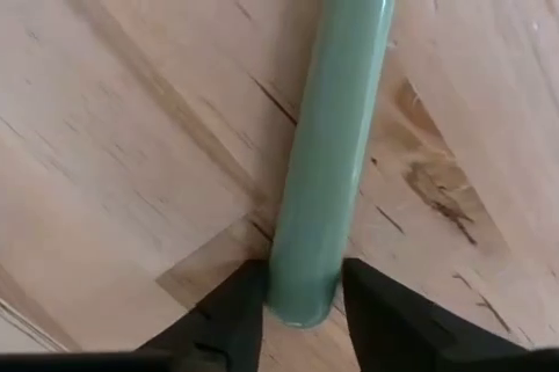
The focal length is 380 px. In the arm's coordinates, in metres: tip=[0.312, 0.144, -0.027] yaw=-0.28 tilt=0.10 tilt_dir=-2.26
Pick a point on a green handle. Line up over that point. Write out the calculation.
Green handle: at (327, 157)
Going straight down, the gripper lands at: (309, 272)
Offset right in the image ≈ 0.000 m
Offset up in the image ≈ 0.042 m
Image right, in the arm's axes = (cos(yaw), sin(yaw)) = (cos(-0.28), sin(-0.28)) = (0.961, -0.276)
Image up, in the arm's axes = (-sin(yaw), cos(yaw)) = (0.276, 0.961)
Move = offset right × image right + offset up × image up = 0.000 × (0.961, -0.276) + 0.042 × (0.276, 0.961) = (0.012, 0.040) m
New position = tip + move = (0.312, 0.144) + (0.012, 0.040) = (0.324, 0.184) m
Length of the move = √(0.012² + 0.040²) = 0.042 m
Lined up before moving (within 0.02 m)? 0.042 ≥ 0.02, so no
